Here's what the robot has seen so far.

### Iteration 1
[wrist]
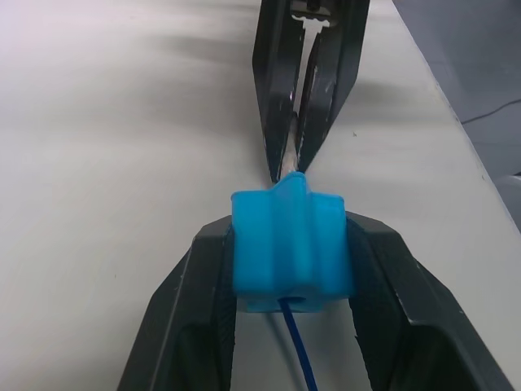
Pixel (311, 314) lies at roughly 9 cm from the camera.
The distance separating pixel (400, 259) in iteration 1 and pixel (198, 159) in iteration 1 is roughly 8 cm.
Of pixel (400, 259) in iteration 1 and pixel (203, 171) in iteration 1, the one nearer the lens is pixel (400, 259) in iteration 1.

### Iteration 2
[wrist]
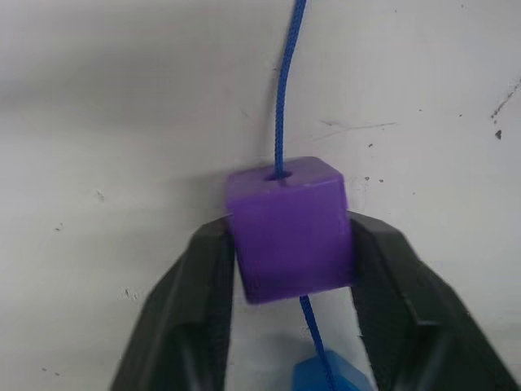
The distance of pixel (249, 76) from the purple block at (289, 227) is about 5 cm.
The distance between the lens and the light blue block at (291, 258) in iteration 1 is 8 cm.
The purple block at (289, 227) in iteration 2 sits 8 cm from the camera.
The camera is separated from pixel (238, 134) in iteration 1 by 13 cm.
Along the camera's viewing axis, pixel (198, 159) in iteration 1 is 12 cm out.
